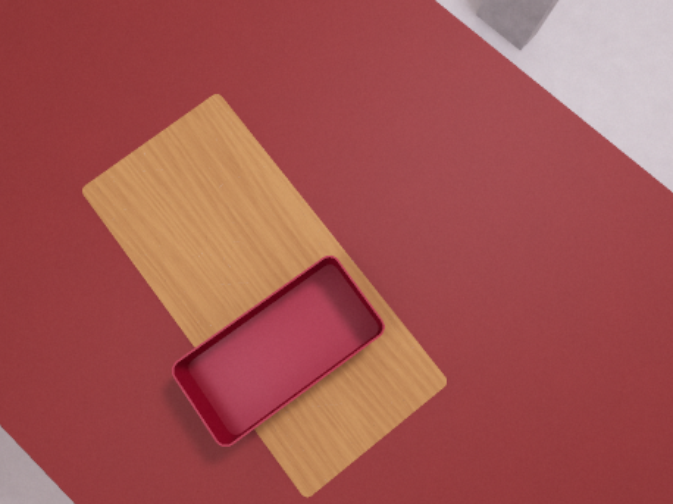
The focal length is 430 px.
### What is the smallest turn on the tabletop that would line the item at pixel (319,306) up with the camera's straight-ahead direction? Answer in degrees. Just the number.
52

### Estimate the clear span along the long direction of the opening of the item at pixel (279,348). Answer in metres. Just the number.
0.215

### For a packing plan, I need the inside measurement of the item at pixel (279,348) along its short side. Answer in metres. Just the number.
0.103

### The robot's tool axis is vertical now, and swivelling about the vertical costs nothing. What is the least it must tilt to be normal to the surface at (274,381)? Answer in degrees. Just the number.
0

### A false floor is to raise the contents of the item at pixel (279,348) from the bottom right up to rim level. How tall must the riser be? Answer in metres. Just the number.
0.047

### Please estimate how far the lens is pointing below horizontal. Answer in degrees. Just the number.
78

